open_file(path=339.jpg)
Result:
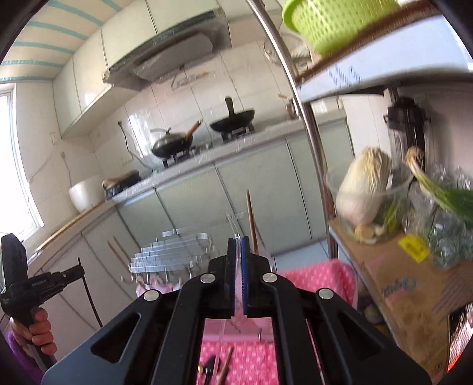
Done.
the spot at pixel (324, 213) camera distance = 0.51 metres.
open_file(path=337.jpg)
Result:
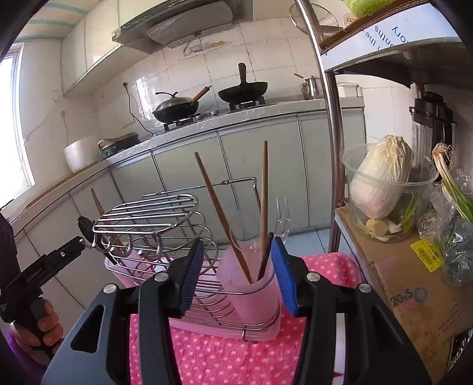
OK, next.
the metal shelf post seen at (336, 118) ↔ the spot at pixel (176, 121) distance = 1.04 metres.
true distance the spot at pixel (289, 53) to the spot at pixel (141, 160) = 1.31 metres.
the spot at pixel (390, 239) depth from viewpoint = 0.27 metres.
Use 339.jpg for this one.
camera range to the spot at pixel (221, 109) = 1.35 metres.
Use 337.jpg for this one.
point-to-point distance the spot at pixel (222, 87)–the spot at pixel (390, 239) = 1.39 metres.
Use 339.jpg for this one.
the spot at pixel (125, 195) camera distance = 1.02 metres.
